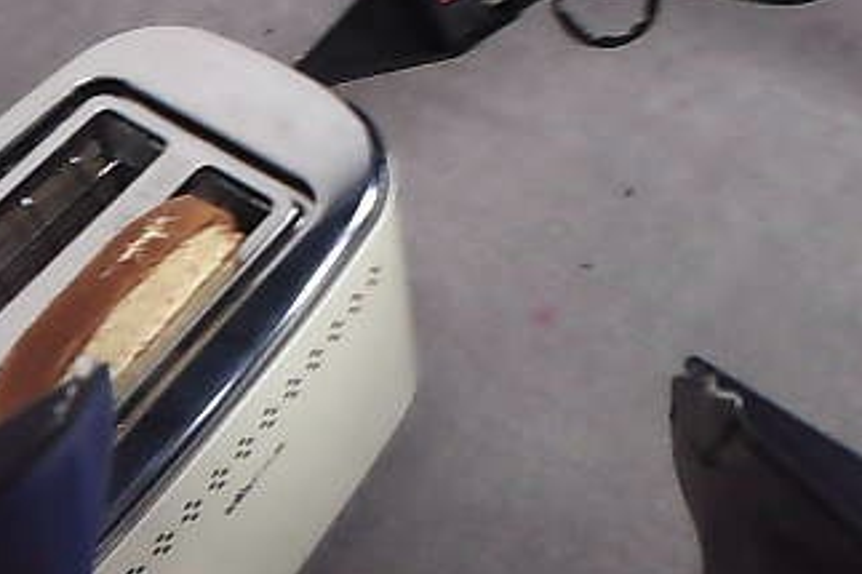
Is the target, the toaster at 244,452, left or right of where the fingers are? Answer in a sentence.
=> Relative to my fingers, the toaster at 244,452 is on my left.
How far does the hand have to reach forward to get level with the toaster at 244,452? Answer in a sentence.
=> Counting only the direction the gripper points, the toaster at 244,452 is ahead of the jaw tips by 24 centimeters.
